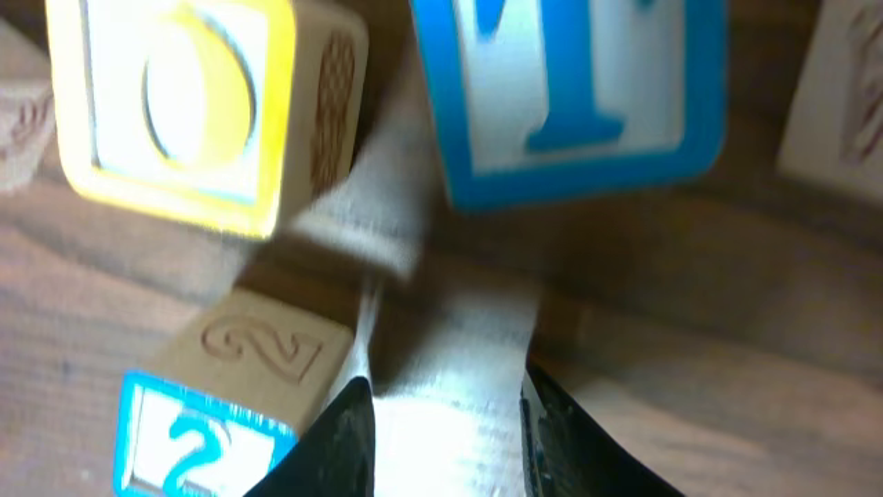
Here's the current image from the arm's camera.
Which half of the photo, right or left, would you crop off to get rid of the cube at <577, 84>? right
After swapping the block at <207, 84> with the cube at <577, 84>, is the cube at <577, 84> on the left or right side of the block at <207, 84>, as seen by the camera? left
Which side edge of the frame is the block at <207, 84> farthest from: right or left? right
